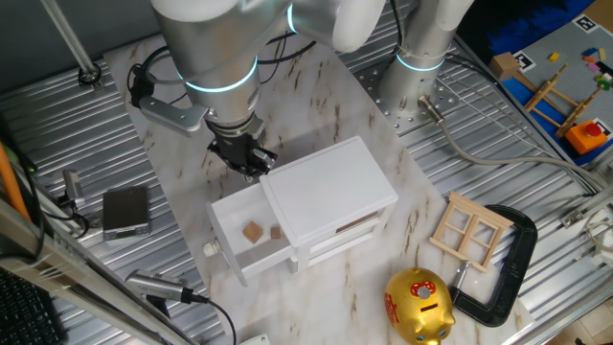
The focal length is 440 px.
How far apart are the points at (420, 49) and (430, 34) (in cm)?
4.9
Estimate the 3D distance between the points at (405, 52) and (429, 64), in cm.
6.6
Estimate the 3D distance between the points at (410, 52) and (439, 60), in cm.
7.9
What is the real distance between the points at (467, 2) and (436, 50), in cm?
13.1
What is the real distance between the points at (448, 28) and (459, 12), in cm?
4.3
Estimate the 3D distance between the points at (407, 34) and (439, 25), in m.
0.087
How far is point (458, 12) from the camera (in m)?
0.927
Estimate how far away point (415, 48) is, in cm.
102.8
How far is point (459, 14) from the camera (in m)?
0.939
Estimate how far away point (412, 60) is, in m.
1.062
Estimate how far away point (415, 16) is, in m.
0.979
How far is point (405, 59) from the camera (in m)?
1.074
